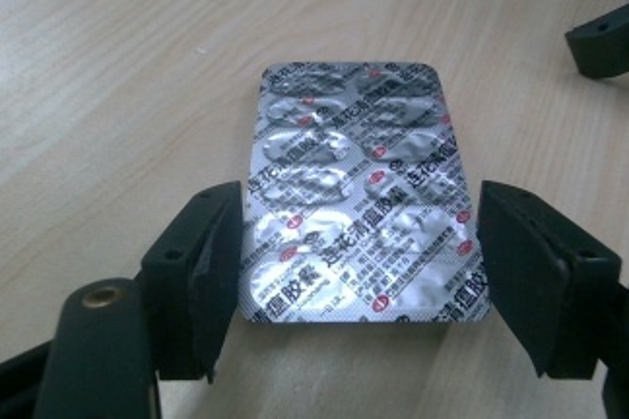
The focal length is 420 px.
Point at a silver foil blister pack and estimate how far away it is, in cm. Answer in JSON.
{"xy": [362, 247], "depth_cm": 9.2}
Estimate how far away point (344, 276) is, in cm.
9.0
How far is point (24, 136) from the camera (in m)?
0.131
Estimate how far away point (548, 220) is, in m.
0.078
